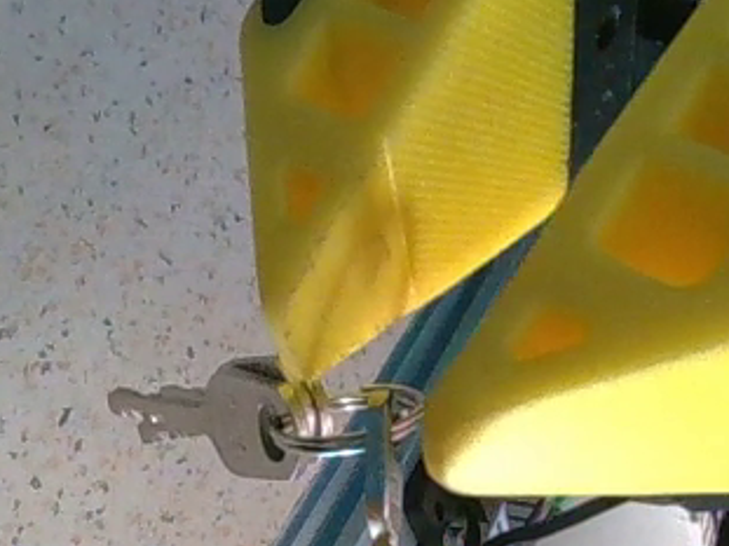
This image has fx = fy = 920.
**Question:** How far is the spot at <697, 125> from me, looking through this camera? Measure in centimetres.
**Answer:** 8.5cm

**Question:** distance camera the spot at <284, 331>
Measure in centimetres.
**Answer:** 9.1cm

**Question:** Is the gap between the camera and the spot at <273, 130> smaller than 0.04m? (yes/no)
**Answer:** no

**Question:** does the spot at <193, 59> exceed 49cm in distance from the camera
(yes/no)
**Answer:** no

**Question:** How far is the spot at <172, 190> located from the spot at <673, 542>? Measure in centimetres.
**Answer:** 69.1cm

